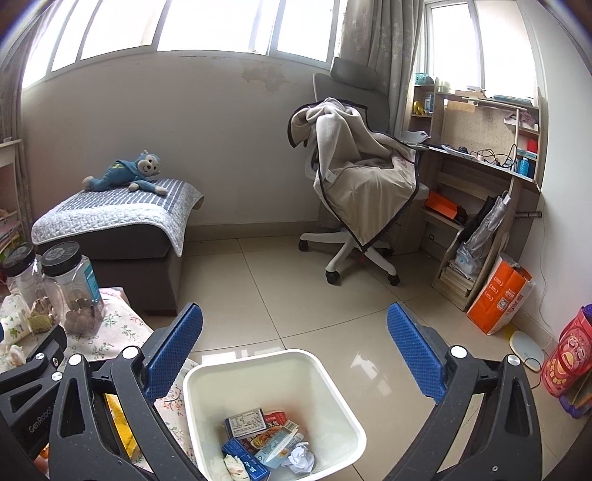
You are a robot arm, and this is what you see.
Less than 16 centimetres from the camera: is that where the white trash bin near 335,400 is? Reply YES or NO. NO
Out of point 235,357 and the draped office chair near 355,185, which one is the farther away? The draped office chair near 355,185.
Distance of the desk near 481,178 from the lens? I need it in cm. The desk near 481,178 sits about 98.6 centimetres away.
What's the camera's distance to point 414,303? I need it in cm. Point 414,303 sits about 94.1 centimetres away.
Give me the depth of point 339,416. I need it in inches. It's 10.5 inches away.
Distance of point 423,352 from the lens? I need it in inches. Somewhere near 2.8 inches.
